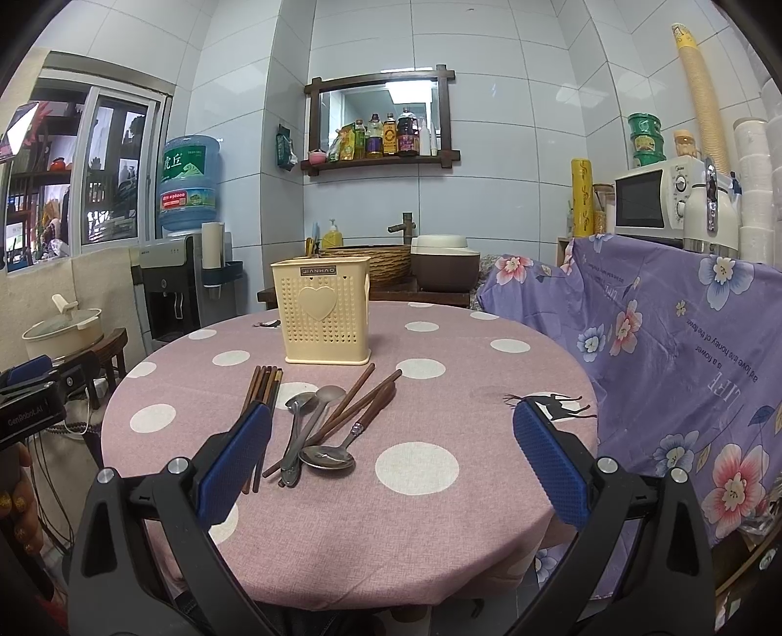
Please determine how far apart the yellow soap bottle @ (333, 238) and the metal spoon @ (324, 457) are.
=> 1.304 m
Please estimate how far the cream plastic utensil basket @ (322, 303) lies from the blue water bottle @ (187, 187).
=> 0.943 m
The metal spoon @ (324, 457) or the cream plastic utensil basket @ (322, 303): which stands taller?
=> The cream plastic utensil basket
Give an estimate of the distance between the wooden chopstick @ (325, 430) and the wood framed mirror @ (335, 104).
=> 1.623 m
